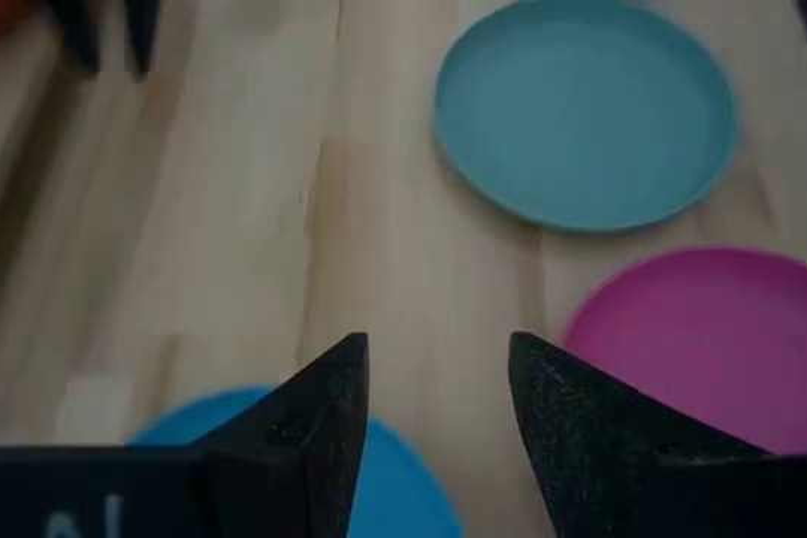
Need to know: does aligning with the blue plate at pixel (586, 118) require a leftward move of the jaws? No.
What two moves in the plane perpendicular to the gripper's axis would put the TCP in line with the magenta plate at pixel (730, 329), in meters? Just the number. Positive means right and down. (0.169, 0.063)
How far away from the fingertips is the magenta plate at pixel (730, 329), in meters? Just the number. 0.229
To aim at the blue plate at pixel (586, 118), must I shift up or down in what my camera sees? up
